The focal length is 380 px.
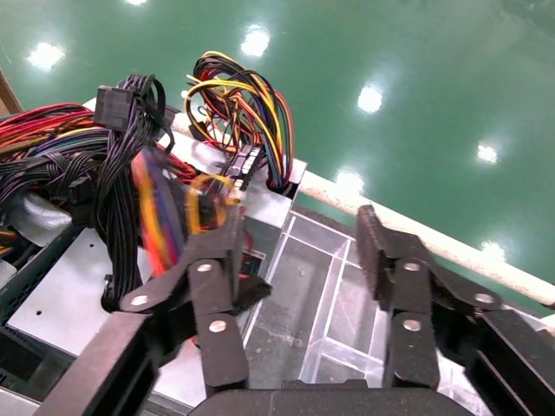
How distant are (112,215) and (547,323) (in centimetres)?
57.3

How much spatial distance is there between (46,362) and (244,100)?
27.9cm

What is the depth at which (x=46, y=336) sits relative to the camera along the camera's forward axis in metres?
0.238

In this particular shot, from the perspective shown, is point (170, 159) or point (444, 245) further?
point (444, 245)

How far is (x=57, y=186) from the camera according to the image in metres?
0.240

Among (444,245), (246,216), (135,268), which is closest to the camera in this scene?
(135,268)

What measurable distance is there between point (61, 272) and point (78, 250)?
0.062ft

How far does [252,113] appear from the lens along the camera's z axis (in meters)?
0.329

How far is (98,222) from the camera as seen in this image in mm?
212

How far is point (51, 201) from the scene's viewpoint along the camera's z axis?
0.944ft

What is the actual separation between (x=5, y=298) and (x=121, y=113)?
16.3 cm

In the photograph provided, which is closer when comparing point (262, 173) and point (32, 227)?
point (32, 227)

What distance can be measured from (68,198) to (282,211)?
0.546ft

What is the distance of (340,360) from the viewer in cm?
44.6

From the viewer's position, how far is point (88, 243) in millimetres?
277

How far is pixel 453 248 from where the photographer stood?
0.467 m

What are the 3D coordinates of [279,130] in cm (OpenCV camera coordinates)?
(0.2, -6.7, 32.9)

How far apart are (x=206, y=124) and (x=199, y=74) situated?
6.9 cm

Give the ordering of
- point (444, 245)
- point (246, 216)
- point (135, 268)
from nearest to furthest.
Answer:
point (135, 268) < point (246, 216) < point (444, 245)

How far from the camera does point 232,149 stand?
357 millimetres

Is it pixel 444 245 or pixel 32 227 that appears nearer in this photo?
pixel 32 227

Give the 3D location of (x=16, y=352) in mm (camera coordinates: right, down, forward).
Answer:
(-234, 129, 331)

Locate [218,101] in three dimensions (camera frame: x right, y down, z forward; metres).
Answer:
(-0.056, -0.102, 0.362)
